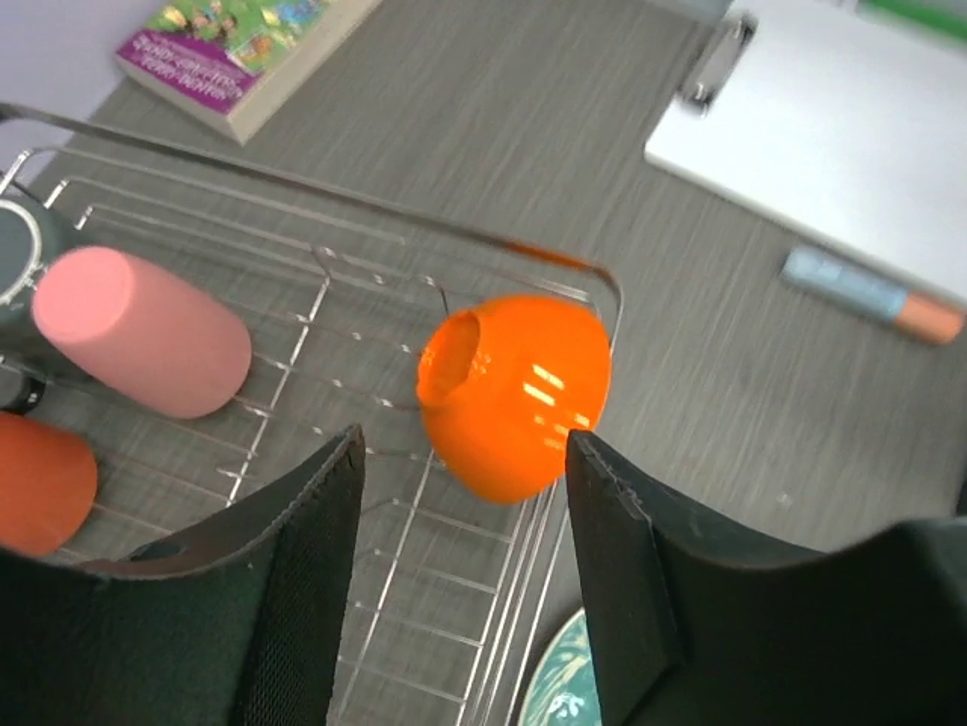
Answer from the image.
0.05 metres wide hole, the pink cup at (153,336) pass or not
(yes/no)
No
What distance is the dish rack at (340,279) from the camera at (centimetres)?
43.3 centimetres
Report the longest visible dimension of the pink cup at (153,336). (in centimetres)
11.9 centimetres
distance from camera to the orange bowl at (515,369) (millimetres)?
275 millimetres
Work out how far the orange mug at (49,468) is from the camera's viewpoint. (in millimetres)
334 millimetres
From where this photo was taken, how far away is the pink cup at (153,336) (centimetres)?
30.5 centimetres
